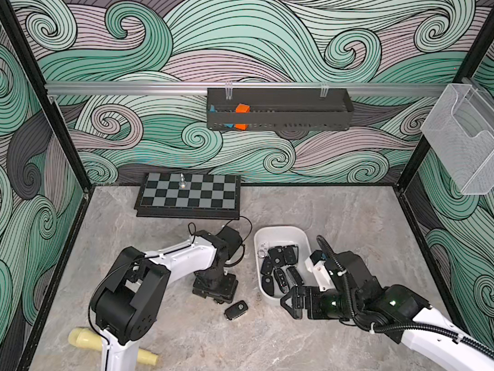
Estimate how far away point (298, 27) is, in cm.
86.0
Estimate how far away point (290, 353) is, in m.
0.853
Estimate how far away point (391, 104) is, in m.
1.031
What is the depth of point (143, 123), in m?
1.086
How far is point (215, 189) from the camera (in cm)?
117.3
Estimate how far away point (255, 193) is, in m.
1.218
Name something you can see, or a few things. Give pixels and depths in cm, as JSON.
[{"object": "orange block in tray", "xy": [240, 108], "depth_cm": 88.6}, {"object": "black chessboard", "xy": [161, 195], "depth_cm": 115.9}]
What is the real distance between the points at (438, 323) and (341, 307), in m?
0.164
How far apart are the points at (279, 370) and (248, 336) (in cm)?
11.2
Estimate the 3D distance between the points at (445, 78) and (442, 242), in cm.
49.4
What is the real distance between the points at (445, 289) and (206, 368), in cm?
75.6
